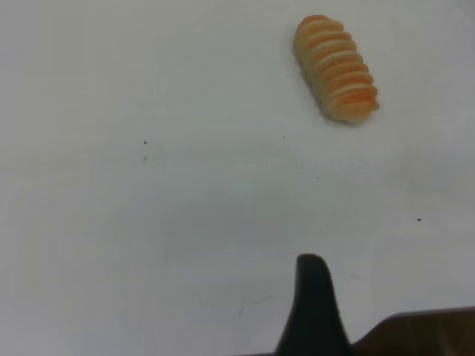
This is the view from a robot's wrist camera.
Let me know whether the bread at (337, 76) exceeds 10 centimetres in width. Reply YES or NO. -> NO.
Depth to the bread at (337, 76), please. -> Roughly 0.49 metres.
